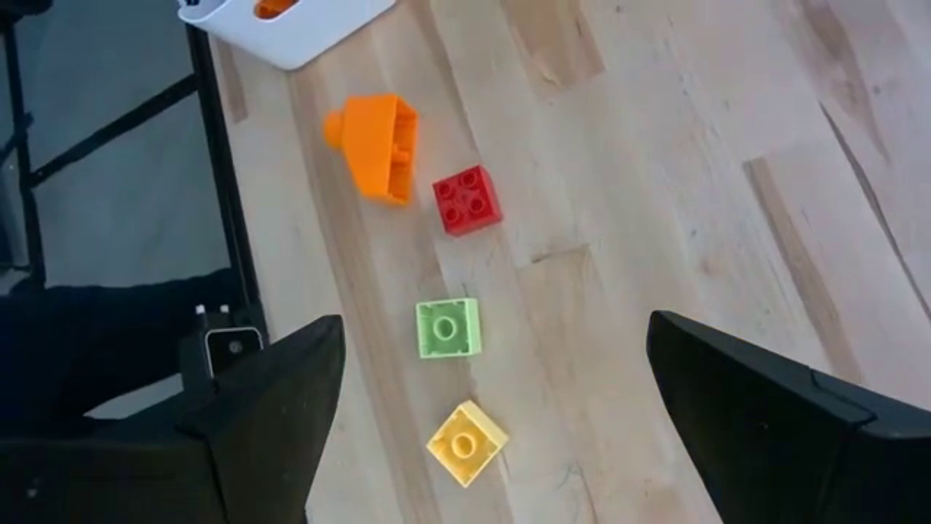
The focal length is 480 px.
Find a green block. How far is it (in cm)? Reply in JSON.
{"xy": [447, 326], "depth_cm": 27.3}
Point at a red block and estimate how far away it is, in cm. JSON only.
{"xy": [466, 200], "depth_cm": 27.7}
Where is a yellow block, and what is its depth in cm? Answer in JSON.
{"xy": [466, 443], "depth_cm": 26.1}
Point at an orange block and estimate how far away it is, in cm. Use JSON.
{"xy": [376, 143], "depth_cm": 28.7}
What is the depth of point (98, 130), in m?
1.729
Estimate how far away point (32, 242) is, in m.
1.784
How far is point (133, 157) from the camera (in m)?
1.645
